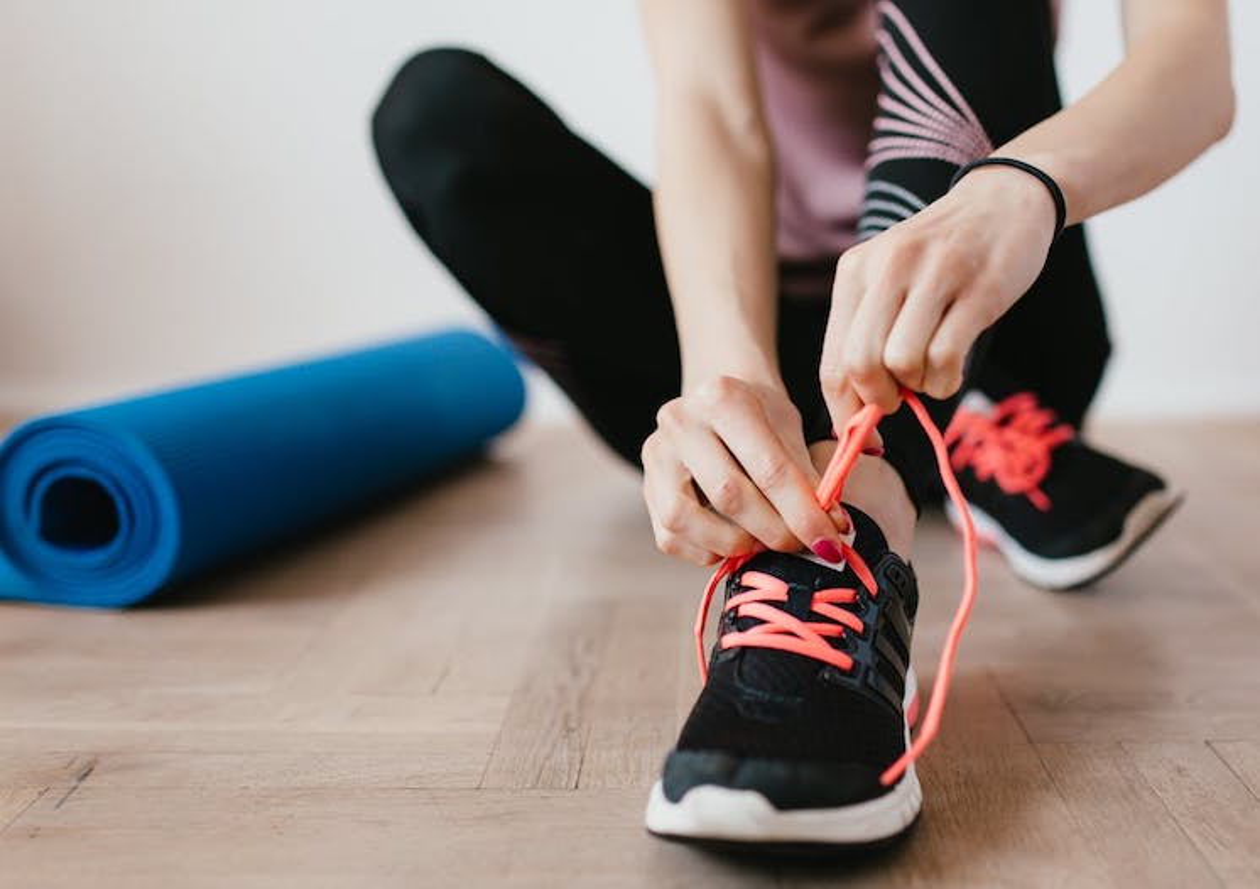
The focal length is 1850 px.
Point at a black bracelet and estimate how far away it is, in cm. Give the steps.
Pixel: (1031, 173)
Edges: (972, 161), (1066, 203)
Size in pixels = sqrt((1066 - 972)**2 + (203 - 161)**2) = 103 px
True size ~ 4.3 cm
Distance from the camera = focal length * true size / size in pixels = 1850 * 4.3 / 103 = 77.2 cm
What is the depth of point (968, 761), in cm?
82.5
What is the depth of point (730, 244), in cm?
91.7
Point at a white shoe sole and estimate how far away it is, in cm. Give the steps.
Pixel: (786, 823)
Edges: (647, 827), (921, 800)
Size in pixels = sqrt((921 - 647)**2 + (827 - 800)**2) = 275 px
True size ~ 10.6 cm
Distance from the camera = focal length * true size / size in pixels = 1850 * 10.6 / 275 = 71.3 cm
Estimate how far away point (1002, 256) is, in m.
0.744
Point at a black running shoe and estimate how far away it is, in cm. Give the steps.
Pixel: (799, 710)
Edges: (745, 849), (874, 524)
Size in pixels = sqrt((874 - 745)**2 + (849 - 524)**2) = 350 px
True size ~ 14.2 cm
Distance from the camera = focal length * true size / size in pixels = 1850 * 14.2 / 350 = 75.1 cm
